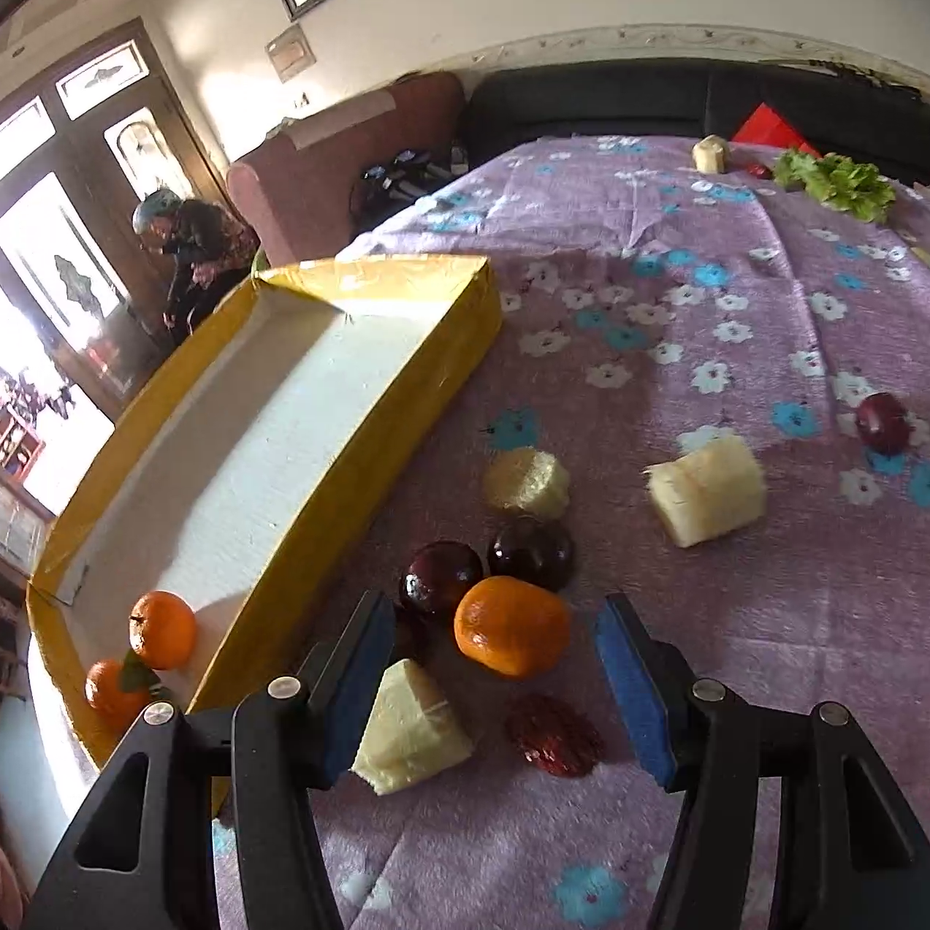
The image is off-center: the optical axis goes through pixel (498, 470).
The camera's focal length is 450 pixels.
Operator: Suppose the camera sits at the origin with axes x right, y down, z forward. Where, in metres, is the tangerine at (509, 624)?
Robot: 0.004, 0.038, 0.117
